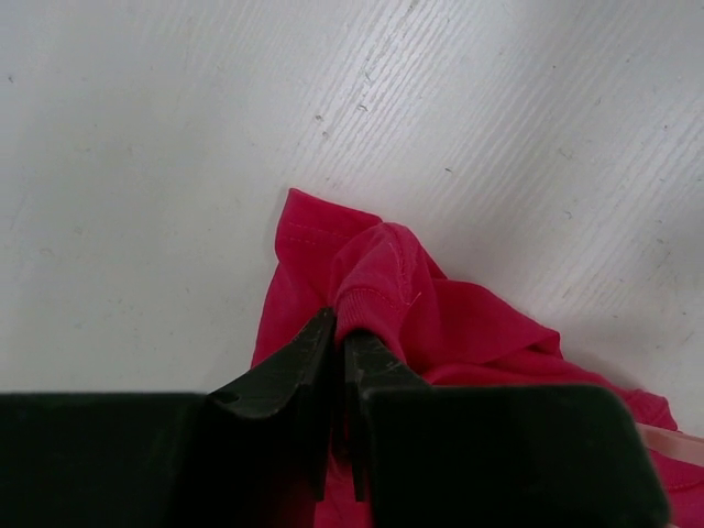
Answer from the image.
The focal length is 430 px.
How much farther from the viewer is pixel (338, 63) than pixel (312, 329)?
60 millimetres.
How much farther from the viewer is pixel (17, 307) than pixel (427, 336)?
29 millimetres.
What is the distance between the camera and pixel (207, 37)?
180 millimetres.
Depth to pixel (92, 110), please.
191 millimetres.
